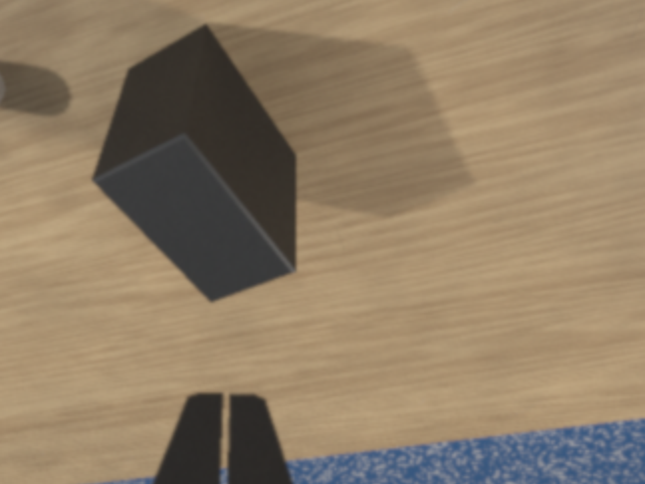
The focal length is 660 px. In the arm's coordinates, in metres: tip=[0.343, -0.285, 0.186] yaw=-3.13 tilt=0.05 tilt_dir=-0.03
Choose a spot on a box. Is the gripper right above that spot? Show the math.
Box: at (202, 168)
Spot straight below the gripper: (255, 51)
Offset right in the picture ≈ -0.012 m
Offset up in the picture ≈ -0.001 m
Picture right, in the arm's axes = (cos(yaw), sin(yaw)) = (cos(-3.13), sin(-3.13)) = (-1.000, -0.012)
Picture up, in the arm's axes = (-sin(yaw), cos(yaw)) = (0.012, -1.000)
Move = offset right * picture right + offset up * picture up = -0.012 * (-1.000, -0.012) + (-0.001) * (0.012, -1.000) = (0.012, 0.001) m
New position = tip + move = (0.343, -0.285) + (0.012, 0.001) = (0.355, -0.284) m
Length of the move = sqrt(0.012^2 + 0.001^2) = 0.012 m
Lined up (within 0.02 m)? 0.012 < 0.02, so yes
